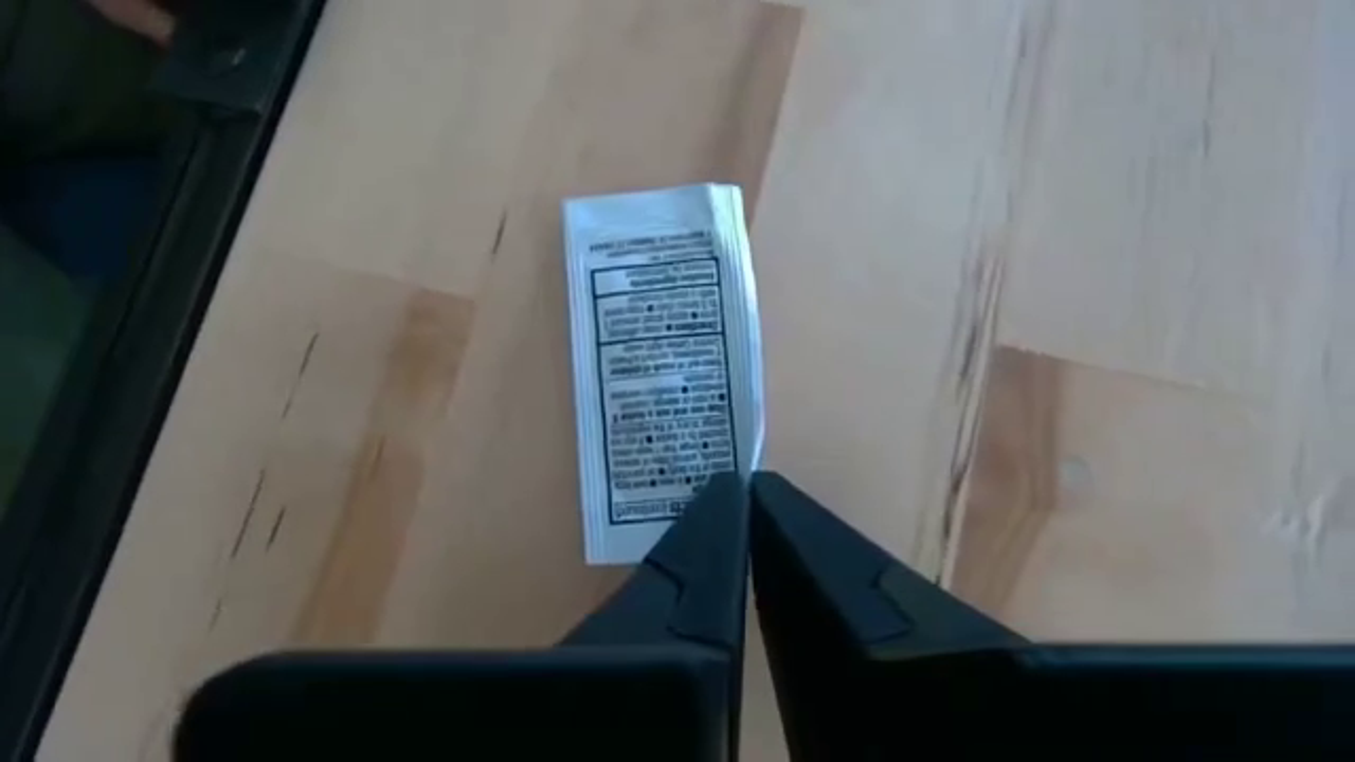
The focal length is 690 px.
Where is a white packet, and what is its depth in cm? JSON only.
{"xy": [665, 337], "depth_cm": 9.4}
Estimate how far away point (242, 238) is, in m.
0.095
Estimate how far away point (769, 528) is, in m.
0.087
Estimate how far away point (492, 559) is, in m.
0.090
